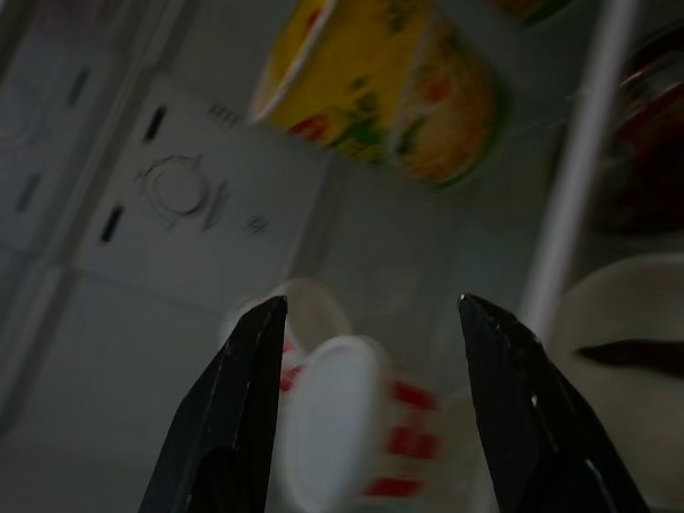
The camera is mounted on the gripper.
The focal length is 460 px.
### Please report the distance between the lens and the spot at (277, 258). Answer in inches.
Roughly 15.5 in from the viewpoint.

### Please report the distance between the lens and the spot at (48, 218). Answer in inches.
Roughly 13.1 in from the viewpoint.

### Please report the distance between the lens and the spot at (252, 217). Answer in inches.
Roughly 15.2 in from the viewpoint.

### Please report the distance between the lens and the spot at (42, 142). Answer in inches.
Roughly 13.1 in from the viewpoint.

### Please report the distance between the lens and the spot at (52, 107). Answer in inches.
Roughly 13.2 in from the viewpoint.

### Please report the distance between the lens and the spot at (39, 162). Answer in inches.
Roughly 13.1 in from the viewpoint.

